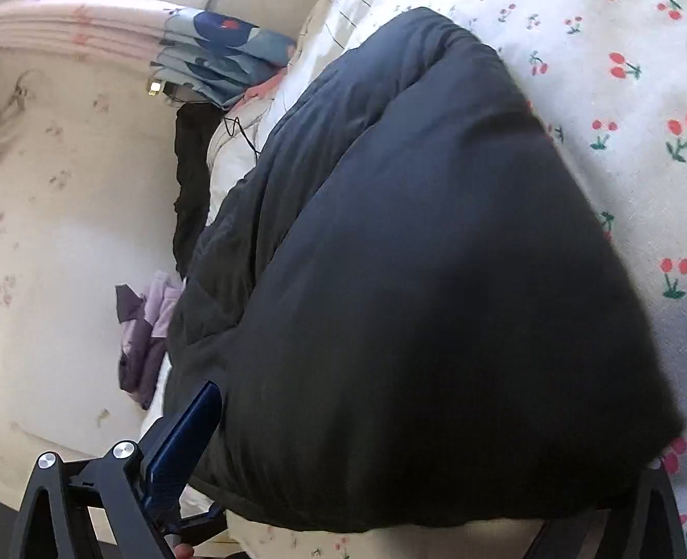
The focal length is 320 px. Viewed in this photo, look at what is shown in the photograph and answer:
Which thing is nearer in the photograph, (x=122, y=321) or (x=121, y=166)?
(x=122, y=321)

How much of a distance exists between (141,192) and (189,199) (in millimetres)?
341

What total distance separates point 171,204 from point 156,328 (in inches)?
27.36

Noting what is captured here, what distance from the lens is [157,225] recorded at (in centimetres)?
109.8

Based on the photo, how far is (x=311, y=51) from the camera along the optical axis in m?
0.68

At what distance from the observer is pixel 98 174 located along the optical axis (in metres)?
1.02

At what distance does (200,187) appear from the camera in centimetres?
101.7

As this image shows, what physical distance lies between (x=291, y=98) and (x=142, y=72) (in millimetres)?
712

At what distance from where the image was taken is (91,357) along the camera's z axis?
76.4 cm

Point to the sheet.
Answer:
(658, 114)

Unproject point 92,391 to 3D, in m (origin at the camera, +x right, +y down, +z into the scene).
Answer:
(-0.791, 0.337, 0.721)

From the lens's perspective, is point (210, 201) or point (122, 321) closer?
point (122, 321)

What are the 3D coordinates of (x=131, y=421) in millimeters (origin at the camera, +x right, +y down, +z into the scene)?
(-665, 430, 754)

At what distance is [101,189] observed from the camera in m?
1.01

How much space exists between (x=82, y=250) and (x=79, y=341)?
35.0 cm

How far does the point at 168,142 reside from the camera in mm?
1278

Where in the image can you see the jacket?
(426,268)

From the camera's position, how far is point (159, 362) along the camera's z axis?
2.216 ft

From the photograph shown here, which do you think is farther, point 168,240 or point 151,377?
point 168,240
